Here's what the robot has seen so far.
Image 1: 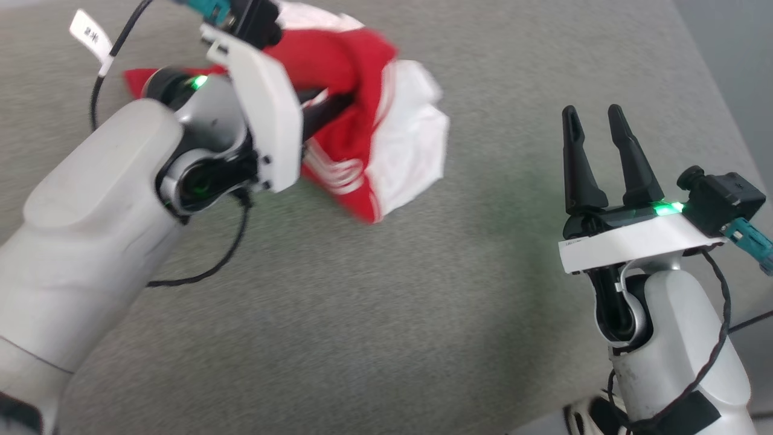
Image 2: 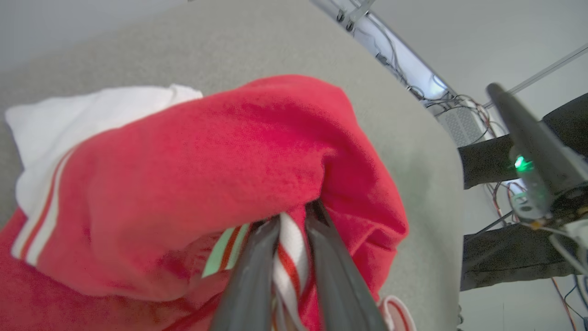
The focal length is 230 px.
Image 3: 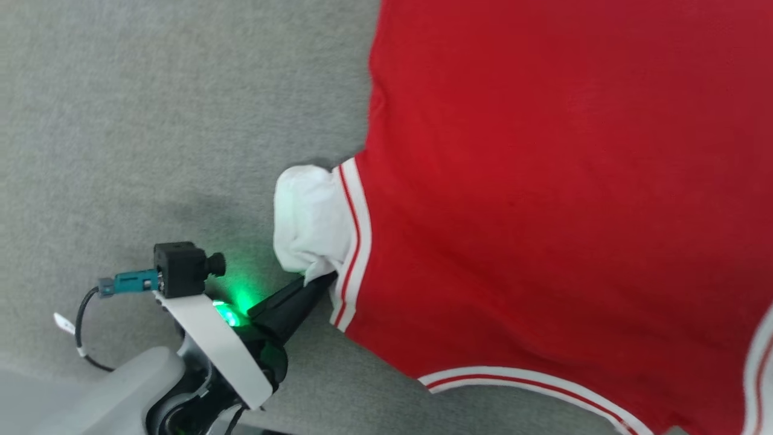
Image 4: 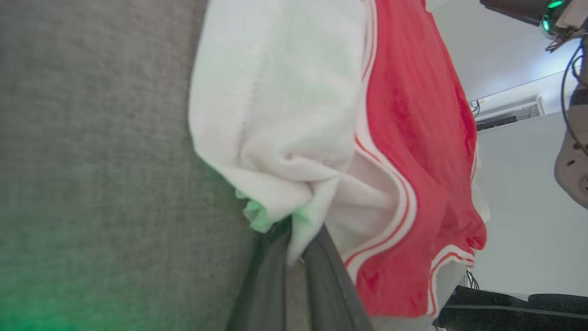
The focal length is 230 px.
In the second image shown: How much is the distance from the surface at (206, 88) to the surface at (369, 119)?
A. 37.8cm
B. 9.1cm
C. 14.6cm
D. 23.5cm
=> D
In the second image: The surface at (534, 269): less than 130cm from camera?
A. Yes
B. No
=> A
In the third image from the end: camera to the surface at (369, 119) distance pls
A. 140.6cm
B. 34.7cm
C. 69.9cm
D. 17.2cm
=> B
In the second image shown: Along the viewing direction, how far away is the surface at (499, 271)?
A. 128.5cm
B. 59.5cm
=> B
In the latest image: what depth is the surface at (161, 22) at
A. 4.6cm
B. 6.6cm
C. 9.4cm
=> B
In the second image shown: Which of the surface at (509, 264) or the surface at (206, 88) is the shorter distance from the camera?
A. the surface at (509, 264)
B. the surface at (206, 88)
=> B
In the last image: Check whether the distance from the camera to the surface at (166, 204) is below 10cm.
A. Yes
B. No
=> A
